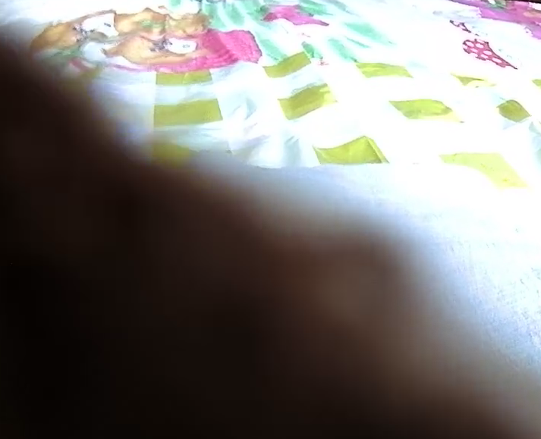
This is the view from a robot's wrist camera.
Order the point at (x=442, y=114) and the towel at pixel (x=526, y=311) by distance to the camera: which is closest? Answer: The towel at pixel (x=526, y=311) is nearer the lens.
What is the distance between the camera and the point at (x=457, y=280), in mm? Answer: Roughly 245 millimetres from the viewpoint.
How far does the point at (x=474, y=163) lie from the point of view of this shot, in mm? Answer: That's 415 millimetres.
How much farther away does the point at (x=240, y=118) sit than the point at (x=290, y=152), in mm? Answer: Estimated 66 millimetres.
